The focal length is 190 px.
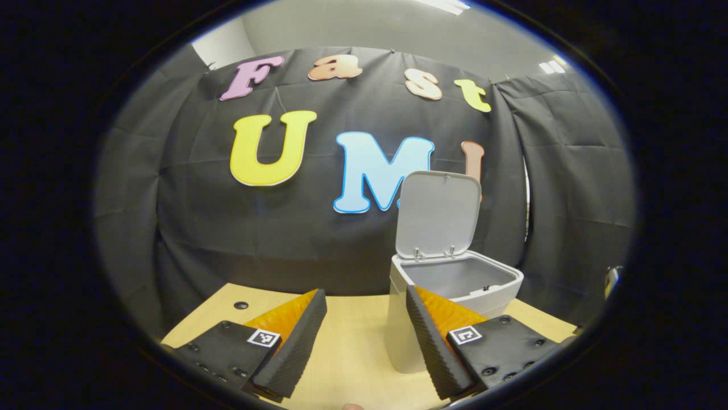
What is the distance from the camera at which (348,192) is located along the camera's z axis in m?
0.661

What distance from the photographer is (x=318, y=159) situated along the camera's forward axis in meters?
0.645

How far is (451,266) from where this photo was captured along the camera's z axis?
1.392ft

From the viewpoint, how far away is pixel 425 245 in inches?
16.59

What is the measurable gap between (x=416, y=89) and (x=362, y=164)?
22.42 inches

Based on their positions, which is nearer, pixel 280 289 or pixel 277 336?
pixel 277 336

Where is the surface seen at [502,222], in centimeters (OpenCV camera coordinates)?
(79.0, 9.4, 80.4)

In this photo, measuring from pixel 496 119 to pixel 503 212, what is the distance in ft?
2.197

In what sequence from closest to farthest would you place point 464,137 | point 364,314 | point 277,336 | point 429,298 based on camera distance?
1. point 277,336
2. point 429,298
3. point 364,314
4. point 464,137

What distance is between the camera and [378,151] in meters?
0.681

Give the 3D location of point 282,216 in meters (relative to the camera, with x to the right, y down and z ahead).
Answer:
(-0.292, 0.032, 0.617)

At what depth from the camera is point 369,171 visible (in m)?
0.676

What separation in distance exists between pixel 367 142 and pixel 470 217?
0.490 meters

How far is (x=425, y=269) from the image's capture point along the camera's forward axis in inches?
16.39

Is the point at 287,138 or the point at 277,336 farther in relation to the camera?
the point at 287,138

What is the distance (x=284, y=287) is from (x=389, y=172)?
2.218 ft

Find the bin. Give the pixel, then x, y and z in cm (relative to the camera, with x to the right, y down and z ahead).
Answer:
(455, 285), at (26.4, 24.8, 42.8)

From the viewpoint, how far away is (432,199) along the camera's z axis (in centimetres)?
40.1
